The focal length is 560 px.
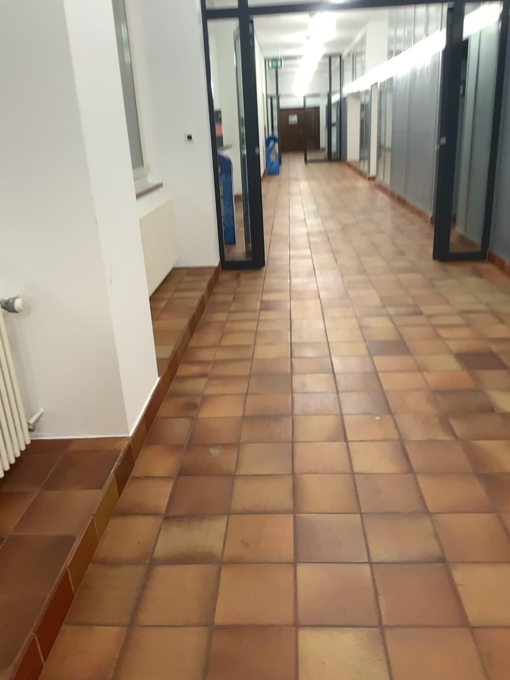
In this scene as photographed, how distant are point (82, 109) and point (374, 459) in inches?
71.6

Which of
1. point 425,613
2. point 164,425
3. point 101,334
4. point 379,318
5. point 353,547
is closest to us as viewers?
point 425,613

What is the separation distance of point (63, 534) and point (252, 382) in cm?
149

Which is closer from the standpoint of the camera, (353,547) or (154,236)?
(353,547)

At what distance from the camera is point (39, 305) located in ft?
7.54

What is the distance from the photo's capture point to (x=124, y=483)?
2.33 m

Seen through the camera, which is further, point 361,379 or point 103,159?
point 361,379

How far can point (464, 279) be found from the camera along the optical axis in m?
4.80

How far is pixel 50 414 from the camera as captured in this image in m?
2.49

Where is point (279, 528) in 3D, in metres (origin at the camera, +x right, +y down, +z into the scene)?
(0.09, 0.70, 2.01)

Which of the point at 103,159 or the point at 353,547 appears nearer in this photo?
the point at 353,547

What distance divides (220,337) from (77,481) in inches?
71.4

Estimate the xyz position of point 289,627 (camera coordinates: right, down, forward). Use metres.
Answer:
(0.10, 0.85, 1.62)

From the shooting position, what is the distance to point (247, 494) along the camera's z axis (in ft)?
7.27

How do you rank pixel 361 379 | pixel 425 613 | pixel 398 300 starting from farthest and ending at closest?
pixel 398 300 → pixel 361 379 → pixel 425 613

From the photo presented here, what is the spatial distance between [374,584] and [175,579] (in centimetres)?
63

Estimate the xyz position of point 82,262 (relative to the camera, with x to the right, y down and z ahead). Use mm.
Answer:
(-680, -276, 2229)

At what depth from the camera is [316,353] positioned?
349cm

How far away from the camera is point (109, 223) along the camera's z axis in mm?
2264

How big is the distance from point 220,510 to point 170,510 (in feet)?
0.64

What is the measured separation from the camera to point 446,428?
257cm

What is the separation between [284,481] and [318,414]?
56 cm

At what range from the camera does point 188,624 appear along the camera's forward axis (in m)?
1.66
